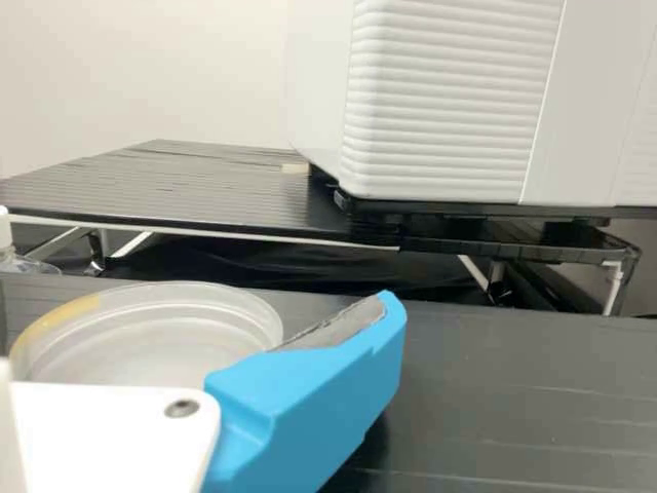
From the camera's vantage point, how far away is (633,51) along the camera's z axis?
300 millimetres

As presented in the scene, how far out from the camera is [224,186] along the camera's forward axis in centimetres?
52.6

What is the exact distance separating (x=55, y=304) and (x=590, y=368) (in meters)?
0.244

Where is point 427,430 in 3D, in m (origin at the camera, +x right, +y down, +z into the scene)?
(0.033, 0.061, 0.153)

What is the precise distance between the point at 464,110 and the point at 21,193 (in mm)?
384

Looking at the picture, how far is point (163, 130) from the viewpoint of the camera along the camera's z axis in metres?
0.994

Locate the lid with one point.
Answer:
[155, 340]

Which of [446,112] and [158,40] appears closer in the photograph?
[446,112]

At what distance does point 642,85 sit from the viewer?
1.015 feet

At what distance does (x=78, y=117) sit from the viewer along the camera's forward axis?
988mm

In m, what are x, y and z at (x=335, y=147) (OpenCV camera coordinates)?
(0.005, -0.076, 0.358)

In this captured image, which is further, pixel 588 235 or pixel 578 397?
pixel 588 235

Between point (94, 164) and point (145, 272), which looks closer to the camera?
point (94, 164)

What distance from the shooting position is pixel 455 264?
83.3cm

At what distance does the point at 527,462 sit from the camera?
0.143 meters

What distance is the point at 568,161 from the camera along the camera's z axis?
0.324 m

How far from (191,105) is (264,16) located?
23.2 centimetres

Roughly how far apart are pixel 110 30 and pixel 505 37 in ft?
2.939
